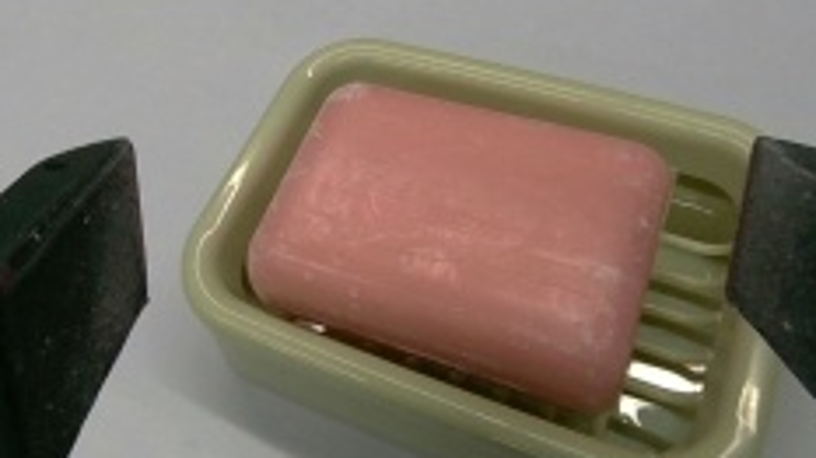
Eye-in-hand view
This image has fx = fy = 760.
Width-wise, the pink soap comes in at 5 centimetres.
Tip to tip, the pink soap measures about 7 centimetres.
